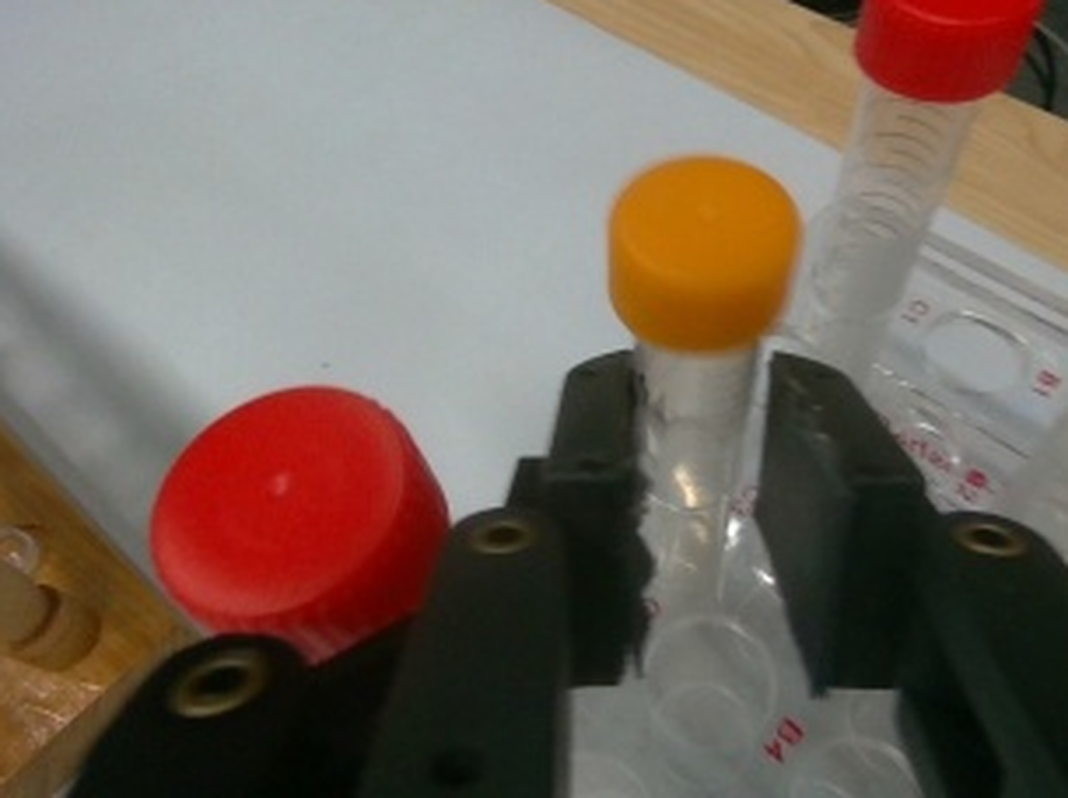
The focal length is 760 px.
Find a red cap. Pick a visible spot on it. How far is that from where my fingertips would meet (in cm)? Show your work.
Where the fingertips would meet: pixel (685, 435), depth: about 11.2 cm
Red cap: pixel (950, 19), depth: about 9.0 cm
Forward = object depth - fingertip depth = 9.0 - 11.2 = -2.2 cm
Right of the fingertips: about 3.0 cm
Down from the fingertips: about -5.1 cm
Total distance = sqrt(forward^2 + right^2 + down^2) = sqrt((-2.2)^2 + 3.0^2 + (-5.1)^2) = 6.3 cm
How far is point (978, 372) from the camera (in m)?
0.211
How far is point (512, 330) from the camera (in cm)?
22.9
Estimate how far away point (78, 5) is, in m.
0.359
